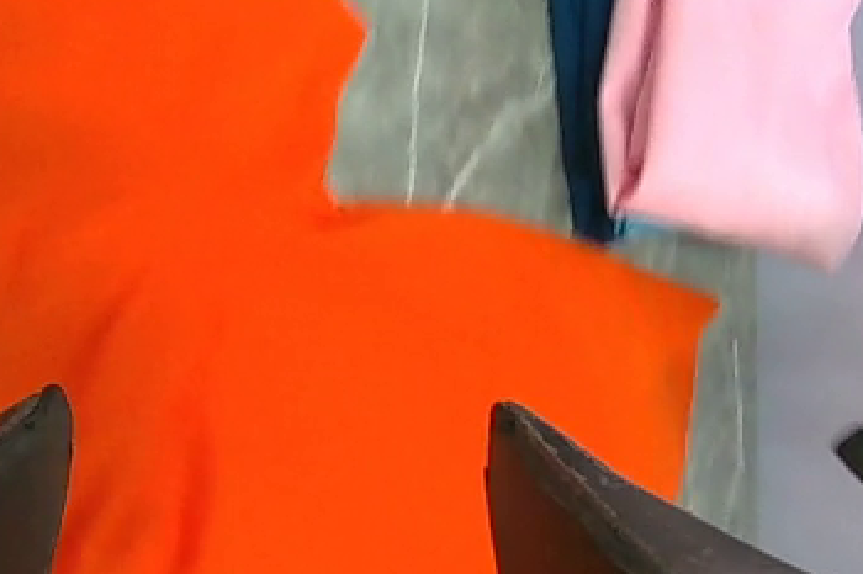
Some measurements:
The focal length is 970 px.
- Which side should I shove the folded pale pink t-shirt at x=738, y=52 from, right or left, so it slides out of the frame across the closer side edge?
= left
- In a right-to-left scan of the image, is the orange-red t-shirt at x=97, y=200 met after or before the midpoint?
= after
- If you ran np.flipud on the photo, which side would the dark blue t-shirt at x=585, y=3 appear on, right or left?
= right
